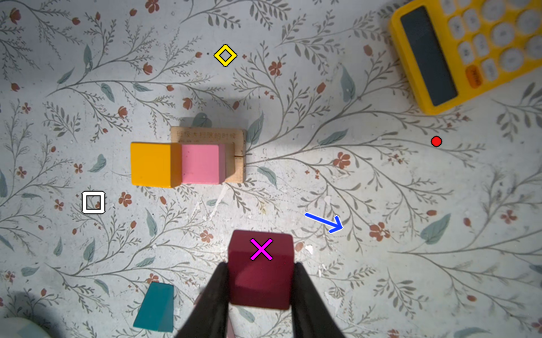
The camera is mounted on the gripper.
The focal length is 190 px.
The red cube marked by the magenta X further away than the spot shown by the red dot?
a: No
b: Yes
a: No
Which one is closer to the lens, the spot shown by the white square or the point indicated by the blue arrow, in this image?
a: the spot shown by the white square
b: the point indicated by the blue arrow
b: the point indicated by the blue arrow
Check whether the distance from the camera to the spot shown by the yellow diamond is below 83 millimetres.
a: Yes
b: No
b: No
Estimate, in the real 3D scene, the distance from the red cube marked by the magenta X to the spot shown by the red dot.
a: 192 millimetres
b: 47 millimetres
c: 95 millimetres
a: 192 millimetres
